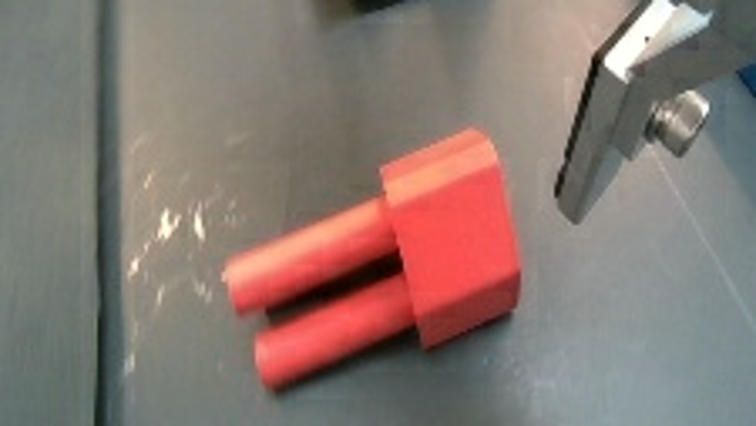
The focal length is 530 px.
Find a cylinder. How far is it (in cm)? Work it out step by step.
Pixel: (310, 343)
Edges: (256, 366), (407, 300)
Span in pixels = √((407 − 256)² + (366 − 300)²) = 165 px
Real span ≈ 5.8 cm
Distance = focal length × real span ÷ span in pixels = 530 × 5.8 ÷ 165 = 18.6 cm
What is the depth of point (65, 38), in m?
0.26
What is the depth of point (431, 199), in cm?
18.3
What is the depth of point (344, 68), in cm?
27.8
